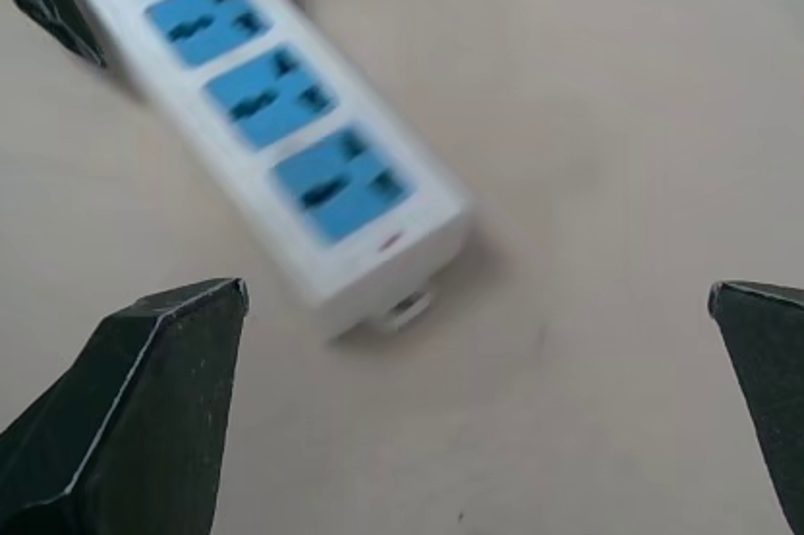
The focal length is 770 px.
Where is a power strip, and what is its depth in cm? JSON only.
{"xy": [354, 205], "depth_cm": 23.0}
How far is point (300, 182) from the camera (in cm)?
23.2
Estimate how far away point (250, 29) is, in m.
0.268
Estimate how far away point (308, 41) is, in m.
0.263
